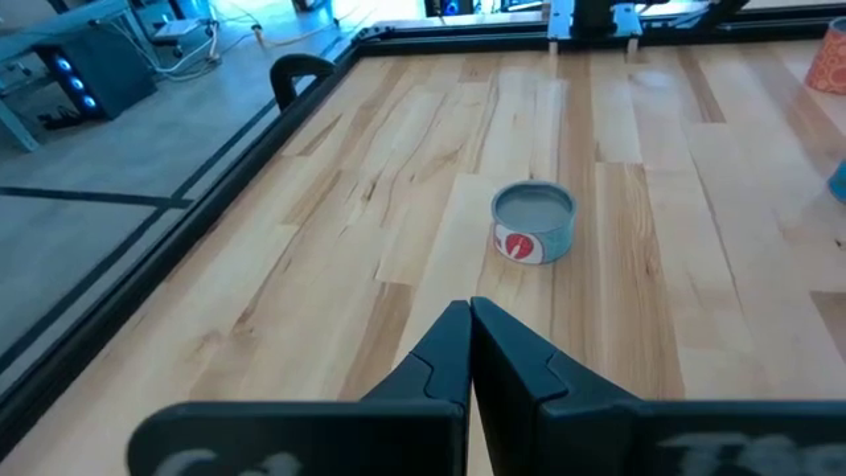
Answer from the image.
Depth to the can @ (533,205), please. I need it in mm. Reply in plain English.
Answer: From where the picture was taken, the can @ (533,205) is about 341 mm away.
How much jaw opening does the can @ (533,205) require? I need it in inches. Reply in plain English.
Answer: The real-world width of the can @ (533,205) is close to 2.3 in.
